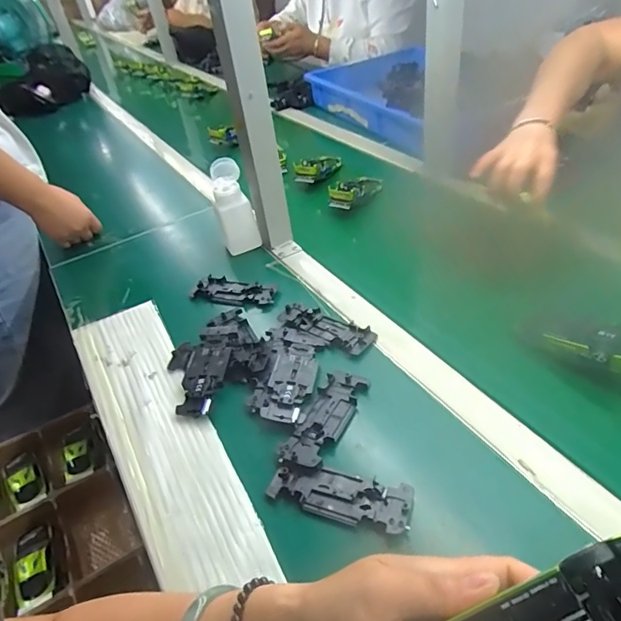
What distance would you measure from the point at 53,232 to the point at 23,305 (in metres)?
0.14

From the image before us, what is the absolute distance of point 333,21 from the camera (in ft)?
4.67

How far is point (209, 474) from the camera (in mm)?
437

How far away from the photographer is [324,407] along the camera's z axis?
48.0 centimetres

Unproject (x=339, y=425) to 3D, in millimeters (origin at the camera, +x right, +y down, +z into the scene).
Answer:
(29, 115, 462)

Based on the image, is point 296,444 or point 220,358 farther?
point 220,358

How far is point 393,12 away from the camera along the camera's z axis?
4.333 feet

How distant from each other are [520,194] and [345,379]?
331mm

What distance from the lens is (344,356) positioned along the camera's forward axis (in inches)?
21.18

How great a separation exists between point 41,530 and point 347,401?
49.4 centimetres

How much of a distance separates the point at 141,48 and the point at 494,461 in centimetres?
256.9

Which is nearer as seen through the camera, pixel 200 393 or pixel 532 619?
pixel 532 619

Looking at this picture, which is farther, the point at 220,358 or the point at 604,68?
the point at 604,68

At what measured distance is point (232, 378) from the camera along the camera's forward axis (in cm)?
53.0

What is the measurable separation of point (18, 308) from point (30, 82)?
1128 millimetres

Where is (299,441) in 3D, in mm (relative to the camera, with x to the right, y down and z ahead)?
(-10, 126, 447)

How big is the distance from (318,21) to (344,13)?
10.8cm

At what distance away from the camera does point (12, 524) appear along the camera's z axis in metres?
0.65

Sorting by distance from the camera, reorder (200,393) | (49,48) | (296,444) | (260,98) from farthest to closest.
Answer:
1. (49,48)
2. (260,98)
3. (200,393)
4. (296,444)

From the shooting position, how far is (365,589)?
0.21 meters

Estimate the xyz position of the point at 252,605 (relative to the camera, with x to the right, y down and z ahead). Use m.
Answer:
(-0.032, 0.165, 0.256)

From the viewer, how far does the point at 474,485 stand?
0.40 m

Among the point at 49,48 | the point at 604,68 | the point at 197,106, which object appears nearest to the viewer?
the point at 604,68
